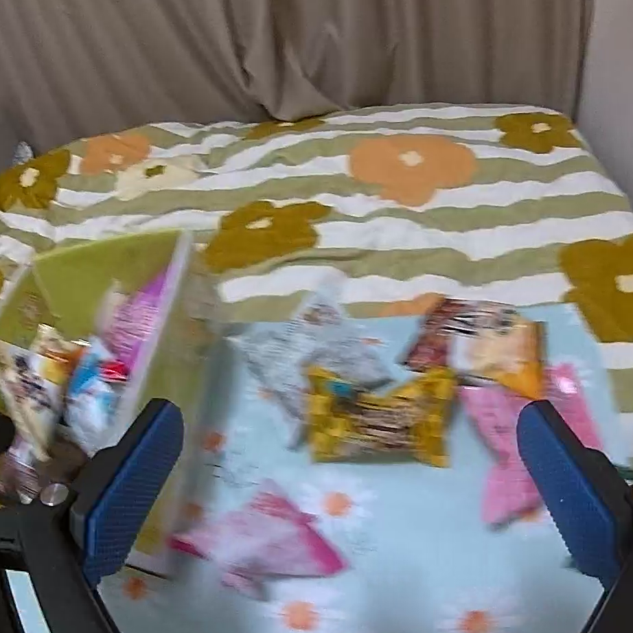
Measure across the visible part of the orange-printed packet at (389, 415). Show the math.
Actual size ~ 11.0 cm
Opposite edges: (307, 414), (447, 417)
Size in the image = sqrt((447 - 307)**2 + (417 - 414)**2) = 140 px
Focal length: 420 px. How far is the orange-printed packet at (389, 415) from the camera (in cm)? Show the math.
Distance from the camera = focal length * actual size / size in the image = 420 * 11.0 / 140 = 33.0 cm
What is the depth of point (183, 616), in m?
0.24
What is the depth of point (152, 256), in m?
0.40
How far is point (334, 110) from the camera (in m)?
1.17
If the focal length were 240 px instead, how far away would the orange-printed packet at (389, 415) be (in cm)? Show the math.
Distance from the camera = focal length * actual size / size in the image = 240 * 11.0 / 140 = 18.9 cm
